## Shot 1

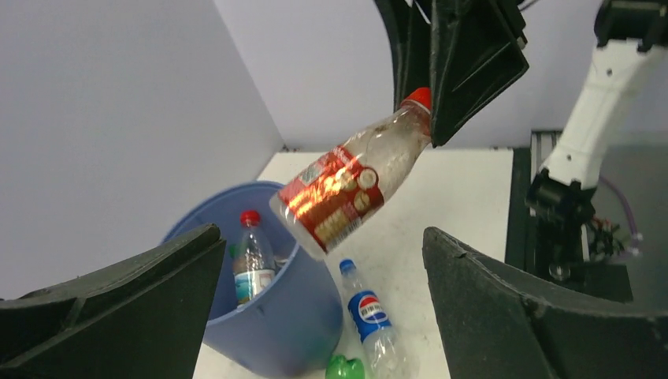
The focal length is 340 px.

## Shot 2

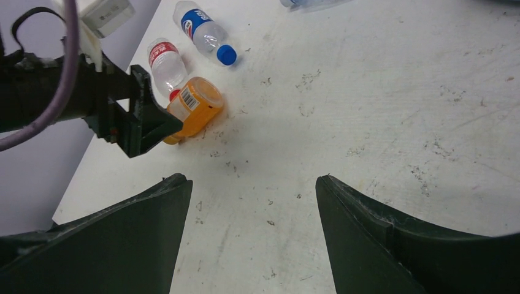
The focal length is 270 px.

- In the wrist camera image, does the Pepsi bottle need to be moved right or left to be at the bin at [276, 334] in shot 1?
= left
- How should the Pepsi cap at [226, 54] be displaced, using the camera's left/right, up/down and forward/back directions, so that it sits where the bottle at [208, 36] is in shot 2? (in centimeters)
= 3.5 to the left, 4.3 up, 3.0 forward
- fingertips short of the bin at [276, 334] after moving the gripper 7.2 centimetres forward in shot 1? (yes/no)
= no
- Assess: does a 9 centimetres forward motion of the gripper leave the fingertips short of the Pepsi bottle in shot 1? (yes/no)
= no
